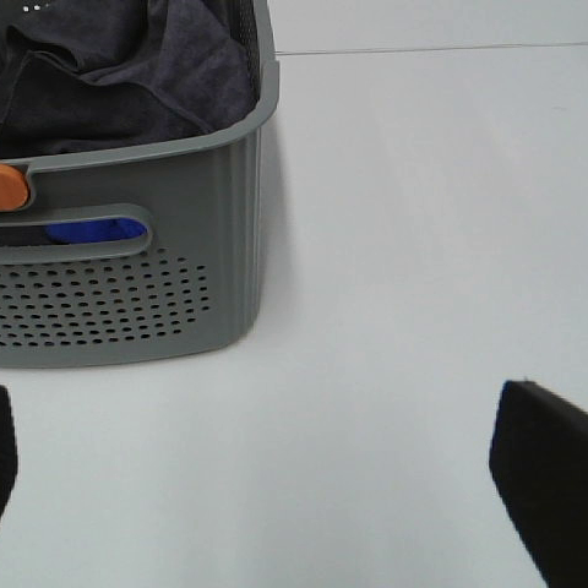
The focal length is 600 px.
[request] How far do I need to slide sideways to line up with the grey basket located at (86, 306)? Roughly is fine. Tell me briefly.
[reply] Maybe 10 cm left.
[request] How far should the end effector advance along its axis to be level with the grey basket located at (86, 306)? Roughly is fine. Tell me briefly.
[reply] It's 23 cm.
